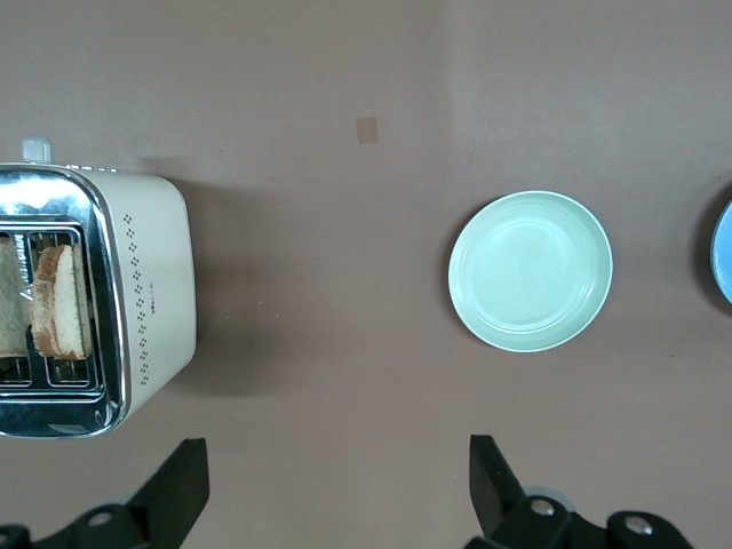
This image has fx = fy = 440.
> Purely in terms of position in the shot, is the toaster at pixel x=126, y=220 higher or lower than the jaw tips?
Higher
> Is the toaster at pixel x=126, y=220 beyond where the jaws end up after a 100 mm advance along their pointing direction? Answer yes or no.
Yes
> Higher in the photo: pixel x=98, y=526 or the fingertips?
The fingertips
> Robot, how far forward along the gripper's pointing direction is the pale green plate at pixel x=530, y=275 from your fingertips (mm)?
391
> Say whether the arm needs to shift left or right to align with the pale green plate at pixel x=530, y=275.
right
